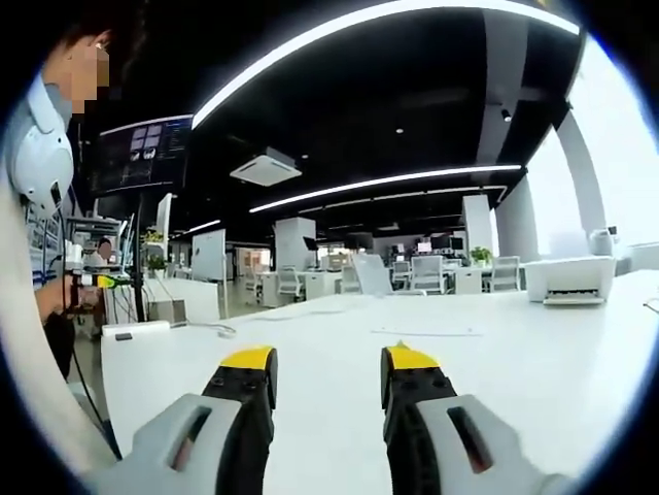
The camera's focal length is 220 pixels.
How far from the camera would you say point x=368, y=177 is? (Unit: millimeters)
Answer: around 4246 mm
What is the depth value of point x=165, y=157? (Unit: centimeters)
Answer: around 67.4 cm
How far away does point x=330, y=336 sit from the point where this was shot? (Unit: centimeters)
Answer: around 50.8 cm
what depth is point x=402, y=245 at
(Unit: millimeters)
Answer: around 5116 mm
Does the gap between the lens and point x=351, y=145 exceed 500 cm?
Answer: nope
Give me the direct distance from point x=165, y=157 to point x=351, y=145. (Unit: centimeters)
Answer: around 294.8 cm
